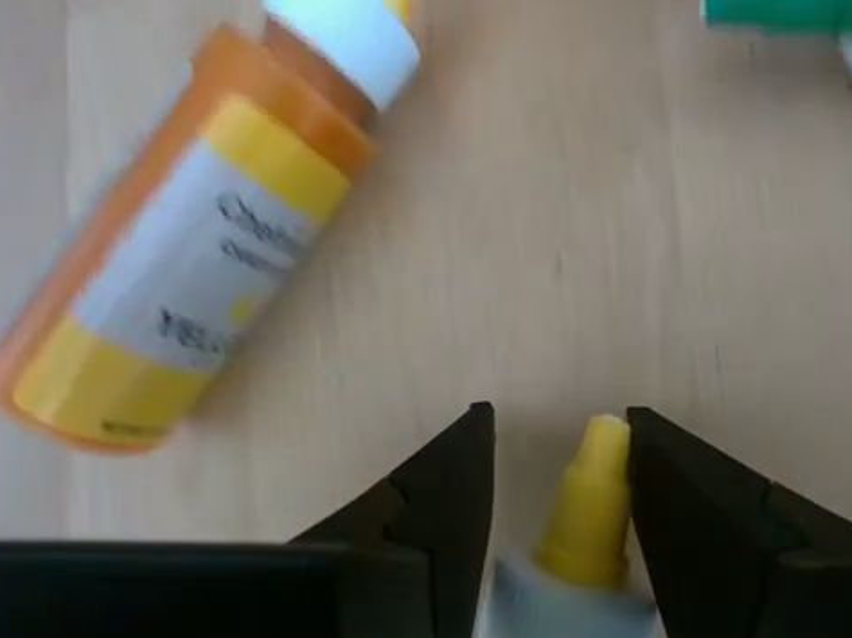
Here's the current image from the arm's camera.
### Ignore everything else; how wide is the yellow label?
Just about 2.6cm.

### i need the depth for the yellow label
About 9.7cm.

